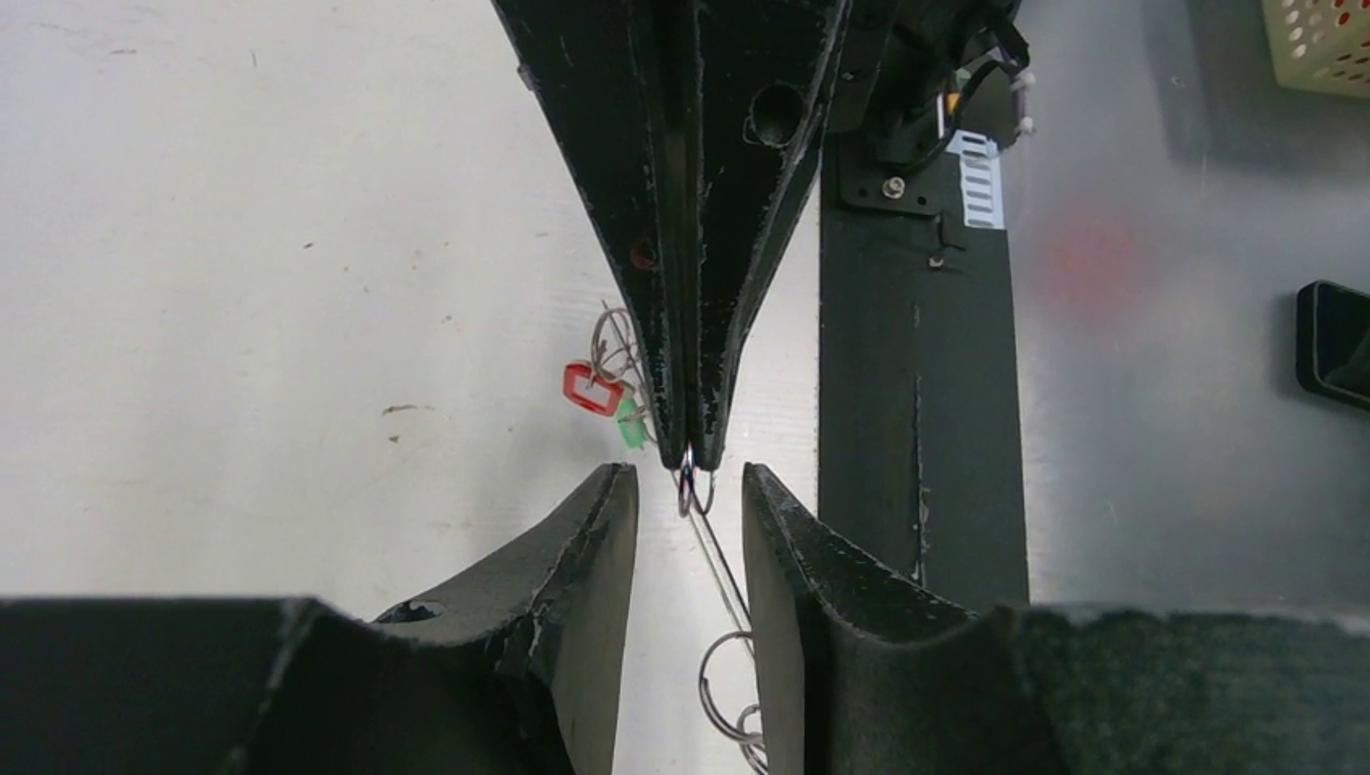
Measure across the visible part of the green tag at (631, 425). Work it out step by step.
True span ≈ 3.0 cm
Edges: (620, 399), (641, 448)
Apparent span = √((641 - 620)² + (448 - 399)²) = 53 px
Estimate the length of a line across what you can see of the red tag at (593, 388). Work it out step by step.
True span ≈ 3.3 cm
Edges: (564, 374), (619, 401)
Apparent span = √((619 - 564)² + (401 - 374)²) = 61 px
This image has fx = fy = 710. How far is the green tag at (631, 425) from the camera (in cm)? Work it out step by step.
Depth = focal length · true span / apparent span = 710 · 3.0 / 53 = 40.2 cm
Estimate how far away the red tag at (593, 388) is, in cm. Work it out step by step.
Depth = focal length · true span / apparent span = 710 · 3.3 / 61 = 38.4 cm
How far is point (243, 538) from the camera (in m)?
0.343
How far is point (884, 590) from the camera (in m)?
0.081
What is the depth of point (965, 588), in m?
0.400
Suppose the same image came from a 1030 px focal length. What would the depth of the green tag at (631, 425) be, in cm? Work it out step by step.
Depth = focal length · true span / apparent span = 1030 · 3.0 / 53 = 58.3 cm
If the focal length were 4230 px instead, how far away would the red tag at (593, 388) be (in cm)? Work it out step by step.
Depth = focal length · true span / apparent span = 4230 · 3.3 / 61 = 228.8 cm
